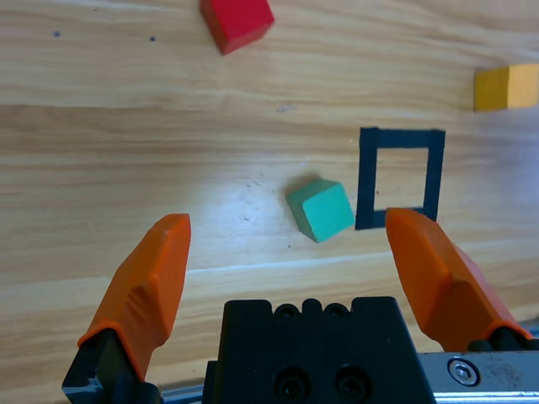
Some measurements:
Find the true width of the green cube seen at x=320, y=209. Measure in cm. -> approx. 5 centimeters
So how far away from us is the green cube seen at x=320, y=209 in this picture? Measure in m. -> approx. 0.28 meters
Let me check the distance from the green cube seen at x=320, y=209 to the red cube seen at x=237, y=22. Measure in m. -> approx. 0.16 meters
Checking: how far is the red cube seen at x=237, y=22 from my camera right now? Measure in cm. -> approx. 24 centimeters
